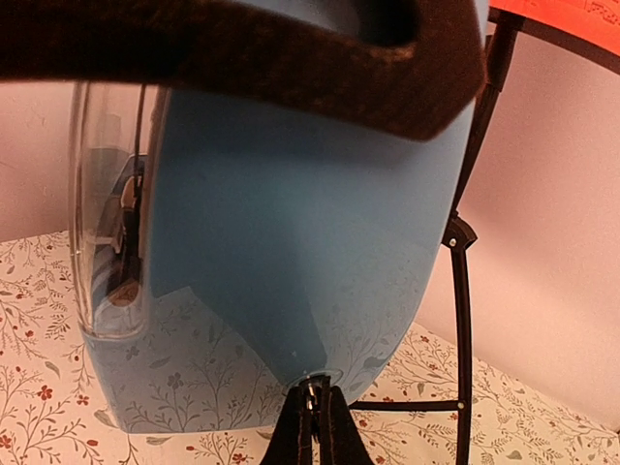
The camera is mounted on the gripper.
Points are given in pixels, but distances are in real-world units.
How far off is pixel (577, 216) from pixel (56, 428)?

30.1 in

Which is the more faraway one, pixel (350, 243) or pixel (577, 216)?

pixel (577, 216)

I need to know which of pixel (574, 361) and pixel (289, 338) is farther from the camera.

pixel (574, 361)

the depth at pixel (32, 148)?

17.7 in

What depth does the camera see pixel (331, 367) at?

3.4 in

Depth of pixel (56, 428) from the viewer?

8.5 in

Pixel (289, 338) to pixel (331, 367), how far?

0.8 in

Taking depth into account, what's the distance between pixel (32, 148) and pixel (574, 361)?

43.0 in

